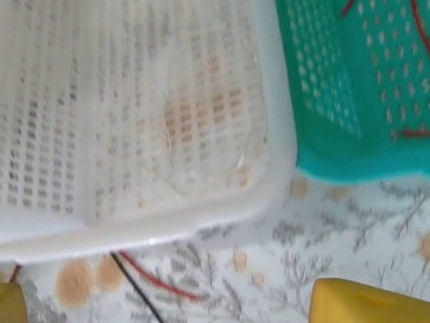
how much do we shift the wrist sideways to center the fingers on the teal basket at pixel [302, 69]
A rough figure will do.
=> Right: 8 cm
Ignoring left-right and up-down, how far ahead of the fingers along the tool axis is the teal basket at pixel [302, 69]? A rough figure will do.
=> 19 cm
